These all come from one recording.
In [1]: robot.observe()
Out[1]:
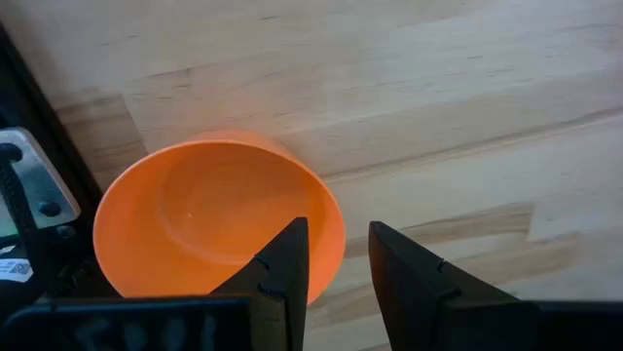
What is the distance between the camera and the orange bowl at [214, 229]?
20.0 cm.
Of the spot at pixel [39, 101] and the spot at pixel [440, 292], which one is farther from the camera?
The spot at pixel [39, 101].
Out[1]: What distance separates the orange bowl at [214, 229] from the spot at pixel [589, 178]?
26.9 cm.
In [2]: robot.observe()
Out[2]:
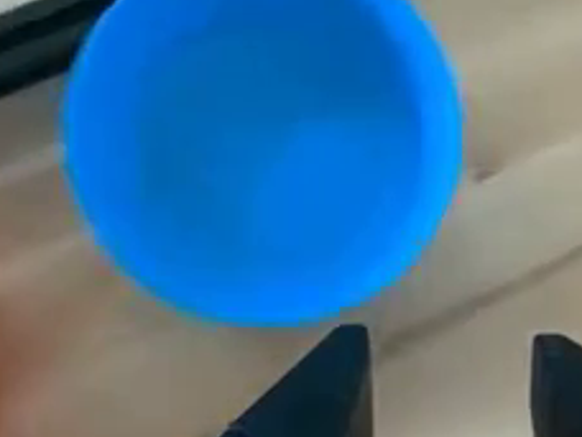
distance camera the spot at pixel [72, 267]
29.4 cm.
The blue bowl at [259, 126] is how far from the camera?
29.3 cm.
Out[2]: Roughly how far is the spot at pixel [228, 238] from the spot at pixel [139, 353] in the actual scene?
5.1 cm.
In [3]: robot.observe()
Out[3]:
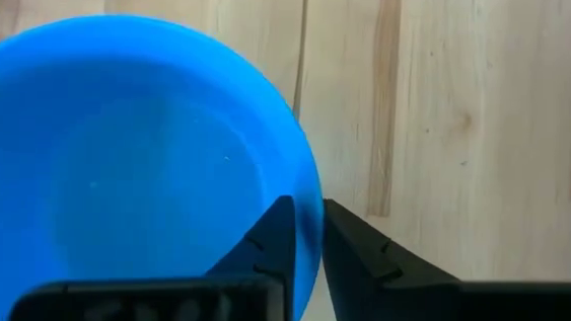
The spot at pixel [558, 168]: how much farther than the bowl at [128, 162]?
2.6 cm.
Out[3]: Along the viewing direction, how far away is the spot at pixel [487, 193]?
15.1 cm.
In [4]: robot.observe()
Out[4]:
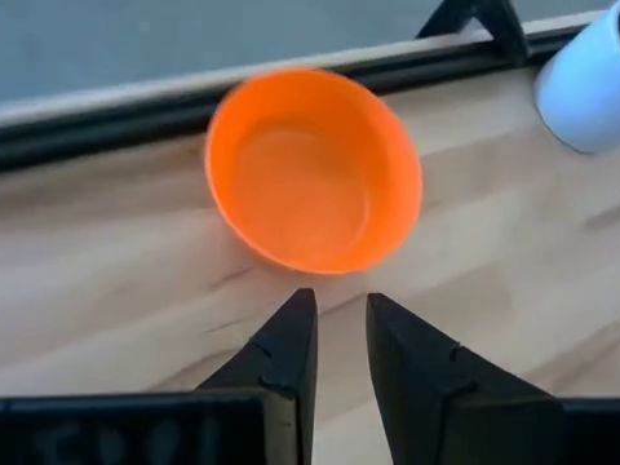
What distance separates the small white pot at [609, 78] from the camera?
29.8 cm.
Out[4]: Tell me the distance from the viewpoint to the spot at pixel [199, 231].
24.1 cm.
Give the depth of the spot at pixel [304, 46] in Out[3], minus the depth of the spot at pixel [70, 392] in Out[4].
-5.5 cm.
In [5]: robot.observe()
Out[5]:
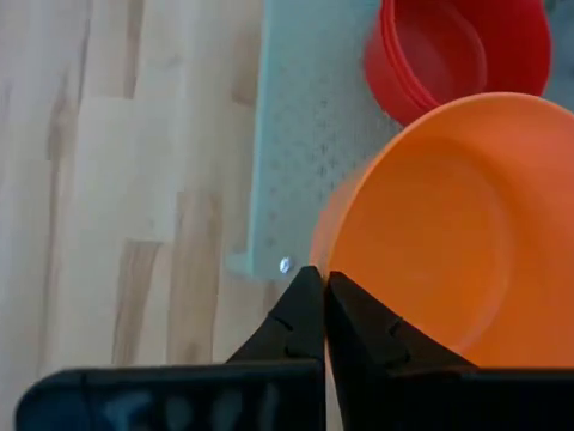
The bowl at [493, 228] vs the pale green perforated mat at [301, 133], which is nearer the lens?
The bowl.
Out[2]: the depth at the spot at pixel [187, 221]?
27.4 cm.
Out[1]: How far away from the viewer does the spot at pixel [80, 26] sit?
14.2 cm.
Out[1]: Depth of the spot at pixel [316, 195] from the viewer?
19.1 cm.
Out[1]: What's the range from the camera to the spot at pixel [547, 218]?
24.3 cm.
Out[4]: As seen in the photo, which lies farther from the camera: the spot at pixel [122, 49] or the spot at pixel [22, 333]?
The spot at pixel [122, 49].
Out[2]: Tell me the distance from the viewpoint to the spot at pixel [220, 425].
28.9 cm.
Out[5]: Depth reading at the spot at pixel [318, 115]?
26.1 cm.
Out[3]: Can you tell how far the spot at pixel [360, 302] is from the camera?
6.9 cm.
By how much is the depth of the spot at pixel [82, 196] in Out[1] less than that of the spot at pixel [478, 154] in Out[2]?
13.8 cm.
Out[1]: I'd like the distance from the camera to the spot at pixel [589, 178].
22.9 cm.
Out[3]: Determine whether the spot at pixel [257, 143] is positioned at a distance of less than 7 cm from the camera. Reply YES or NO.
NO.
